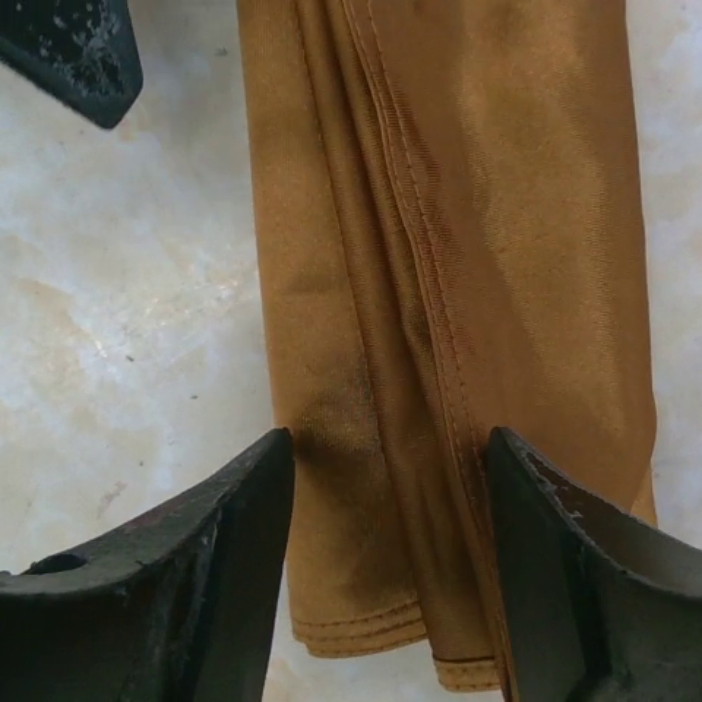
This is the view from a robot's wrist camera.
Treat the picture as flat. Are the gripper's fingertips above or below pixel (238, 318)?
below

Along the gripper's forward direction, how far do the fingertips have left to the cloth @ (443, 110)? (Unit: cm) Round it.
6

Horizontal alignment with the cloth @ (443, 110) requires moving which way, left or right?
right

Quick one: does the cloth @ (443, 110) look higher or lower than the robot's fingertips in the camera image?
higher

